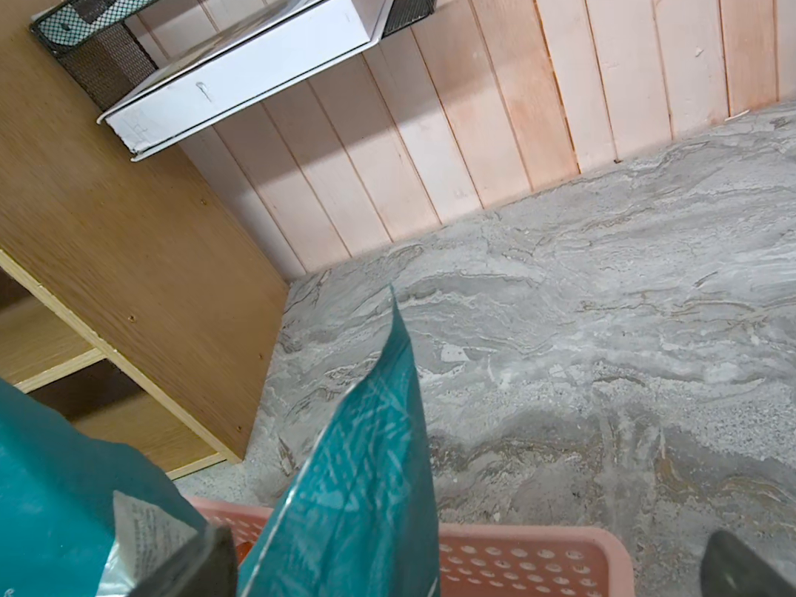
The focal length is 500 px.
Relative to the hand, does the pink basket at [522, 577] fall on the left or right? Right
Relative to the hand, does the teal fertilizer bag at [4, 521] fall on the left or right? Left
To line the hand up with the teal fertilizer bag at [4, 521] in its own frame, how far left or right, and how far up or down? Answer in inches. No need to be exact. Left 7 in, then down 3 in
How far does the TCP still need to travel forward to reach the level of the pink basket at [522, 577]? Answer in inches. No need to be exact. 5 in
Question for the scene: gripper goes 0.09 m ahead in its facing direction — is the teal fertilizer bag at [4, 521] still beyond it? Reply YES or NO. NO
